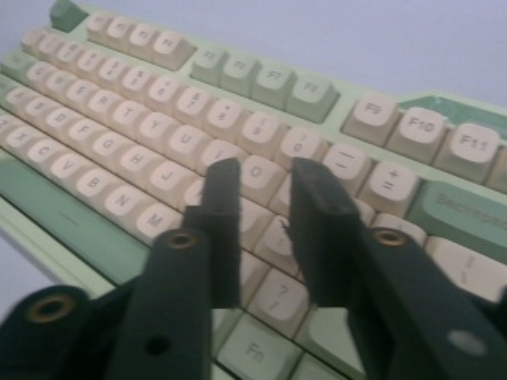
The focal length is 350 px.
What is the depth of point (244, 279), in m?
0.119
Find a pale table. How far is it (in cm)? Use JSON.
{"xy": [412, 40], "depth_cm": 21.5}
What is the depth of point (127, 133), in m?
0.168
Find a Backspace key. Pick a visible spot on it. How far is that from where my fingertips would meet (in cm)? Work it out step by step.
Where the fingertips would meet: at (267, 209), depth ≈ 11.2 cm
Backspace key: at (471, 216), depth ≈ 11.3 cm
Ahead = object depth - fingertip depth = 11.3 - 11.2 = 0.1 cm
Right of the fingertips ≈ 6.8 cm
Down from the fingertips ≈ 0.2 cm
Total distance = √(ahead² + right² + down²) = √(0.1² + 6.8² + 0.2²) = 6.8 cm
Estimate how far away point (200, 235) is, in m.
0.074
